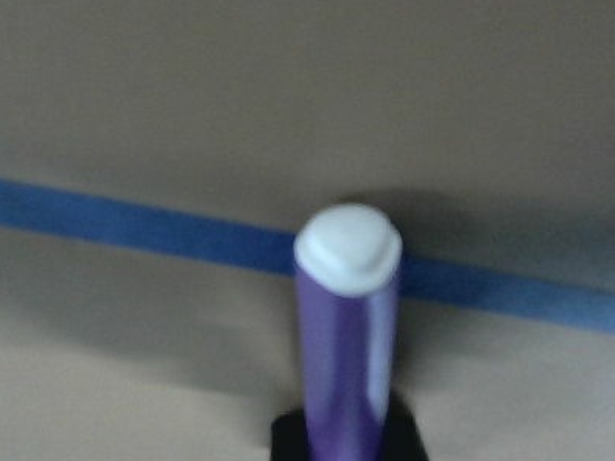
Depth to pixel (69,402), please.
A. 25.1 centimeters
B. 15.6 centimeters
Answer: B.
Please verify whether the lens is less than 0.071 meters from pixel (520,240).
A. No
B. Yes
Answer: A.
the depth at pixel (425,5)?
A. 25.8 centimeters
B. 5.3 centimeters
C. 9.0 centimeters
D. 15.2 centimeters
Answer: C.
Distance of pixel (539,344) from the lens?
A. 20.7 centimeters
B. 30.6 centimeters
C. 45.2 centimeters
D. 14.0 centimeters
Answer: D.
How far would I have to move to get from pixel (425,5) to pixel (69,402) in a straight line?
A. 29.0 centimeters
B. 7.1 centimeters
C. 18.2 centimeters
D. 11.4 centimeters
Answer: D.
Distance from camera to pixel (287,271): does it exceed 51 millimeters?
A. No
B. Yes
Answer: B.
